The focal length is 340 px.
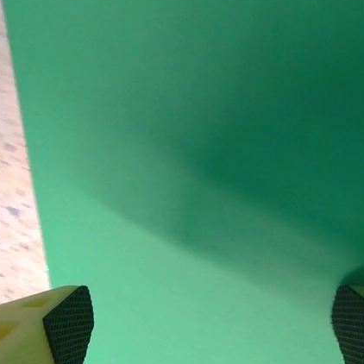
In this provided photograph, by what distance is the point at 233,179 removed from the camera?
95mm

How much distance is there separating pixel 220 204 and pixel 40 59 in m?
0.079

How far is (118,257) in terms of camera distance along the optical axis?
127 mm

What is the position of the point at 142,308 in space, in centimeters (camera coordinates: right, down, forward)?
(-1.5, 4.8, 13.0)

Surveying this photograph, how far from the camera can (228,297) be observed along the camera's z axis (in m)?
0.109

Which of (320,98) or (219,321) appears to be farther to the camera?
(219,321)

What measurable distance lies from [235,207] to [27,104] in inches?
3.39

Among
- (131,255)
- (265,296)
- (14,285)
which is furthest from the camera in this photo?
(14,285)

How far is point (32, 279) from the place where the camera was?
0.520 ft

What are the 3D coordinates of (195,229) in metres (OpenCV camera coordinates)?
(0.004, 0.015, 0.107)

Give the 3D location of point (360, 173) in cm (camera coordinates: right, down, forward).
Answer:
(4.3, -0.2, 7.9)

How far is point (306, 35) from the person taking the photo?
0.075 m

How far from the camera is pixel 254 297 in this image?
10.4cm

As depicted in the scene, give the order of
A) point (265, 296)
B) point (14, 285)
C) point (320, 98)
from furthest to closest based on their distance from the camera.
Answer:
point (14, 285)
point (265, 296)
point (320, 98)

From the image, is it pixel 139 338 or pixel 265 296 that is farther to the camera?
pixel 139 338

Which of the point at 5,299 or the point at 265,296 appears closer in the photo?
the point at 265,296

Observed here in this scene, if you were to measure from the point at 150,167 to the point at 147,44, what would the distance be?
37mm

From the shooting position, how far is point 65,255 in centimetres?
14.2

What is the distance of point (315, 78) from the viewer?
77 mm

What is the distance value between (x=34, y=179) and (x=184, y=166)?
6.9cm

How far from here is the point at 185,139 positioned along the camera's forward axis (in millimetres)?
99

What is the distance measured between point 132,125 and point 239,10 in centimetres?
4.6

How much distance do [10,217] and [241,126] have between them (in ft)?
0.376
